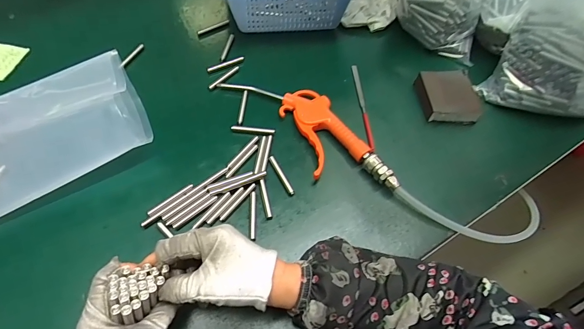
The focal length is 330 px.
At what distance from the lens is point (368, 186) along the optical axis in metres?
0.418

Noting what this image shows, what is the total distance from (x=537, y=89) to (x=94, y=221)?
58.3cm

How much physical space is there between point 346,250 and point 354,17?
0.414m

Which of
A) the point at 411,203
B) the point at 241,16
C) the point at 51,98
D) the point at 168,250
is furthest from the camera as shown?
the point at 241,16

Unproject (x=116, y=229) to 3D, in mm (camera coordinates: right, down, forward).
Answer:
(-198, 73, 375)

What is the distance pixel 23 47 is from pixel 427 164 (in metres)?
0.649

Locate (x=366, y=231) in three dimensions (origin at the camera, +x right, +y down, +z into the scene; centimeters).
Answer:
(8.6, 7.8, 38.7)

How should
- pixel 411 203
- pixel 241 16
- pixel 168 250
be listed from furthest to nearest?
pixel 241 16
pixel 411 203
pixel 168 250

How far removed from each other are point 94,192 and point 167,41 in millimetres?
273

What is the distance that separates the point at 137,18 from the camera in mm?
562

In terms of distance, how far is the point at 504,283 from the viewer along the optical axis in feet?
6.749

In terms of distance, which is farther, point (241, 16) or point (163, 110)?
point (241, 16)

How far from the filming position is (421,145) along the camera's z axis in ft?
1.571

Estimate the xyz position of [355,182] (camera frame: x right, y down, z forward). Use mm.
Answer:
(80, 23, 421)

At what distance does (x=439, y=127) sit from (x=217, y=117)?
31.5 cm

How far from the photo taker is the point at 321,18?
0.536 metres

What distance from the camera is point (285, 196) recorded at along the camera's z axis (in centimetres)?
40.4

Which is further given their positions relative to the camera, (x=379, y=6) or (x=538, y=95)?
(x=379, y=6)

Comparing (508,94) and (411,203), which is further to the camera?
(508,94)

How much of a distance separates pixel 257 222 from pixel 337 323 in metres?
0.145

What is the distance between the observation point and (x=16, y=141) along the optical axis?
40.5cm

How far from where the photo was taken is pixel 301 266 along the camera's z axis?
30.7 cm

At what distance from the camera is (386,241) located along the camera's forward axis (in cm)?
38.1
